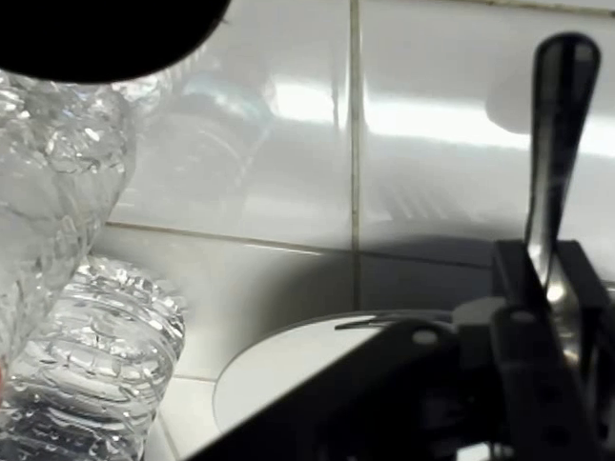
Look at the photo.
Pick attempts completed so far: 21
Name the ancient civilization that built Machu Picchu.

The Inca

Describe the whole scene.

Glossy white tiles with darker grout lines fill the background, and clear, ridged plastic bottles sit along the left side. A black gripper reaches in from the bottom right, grasping a shiny metal utensil above a round white plate. A dark rounded shape covers the top left corner.

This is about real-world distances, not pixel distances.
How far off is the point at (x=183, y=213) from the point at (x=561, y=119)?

16.9 centimetres.

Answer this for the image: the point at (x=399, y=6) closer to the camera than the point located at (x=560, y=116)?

No.

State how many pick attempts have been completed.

21 pick attempts

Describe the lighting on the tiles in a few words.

Bright, with glare and shadows

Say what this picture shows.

A black gripper holds a shiny metal utensil over a white tiled surface, with a white plate and clear plastic bottles nearby.

